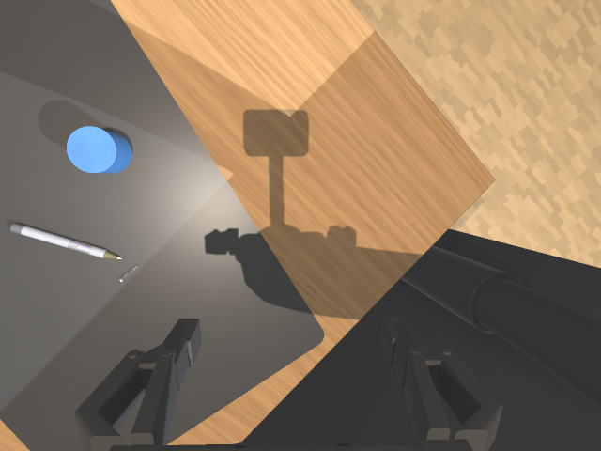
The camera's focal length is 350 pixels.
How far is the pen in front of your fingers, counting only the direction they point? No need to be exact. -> Approximately 21 centimetres
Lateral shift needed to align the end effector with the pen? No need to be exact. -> Left: 26 centimetres
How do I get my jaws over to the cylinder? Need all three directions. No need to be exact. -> Left: 19 centimetres, up: 8 centimetres, forward: 19 centimetres
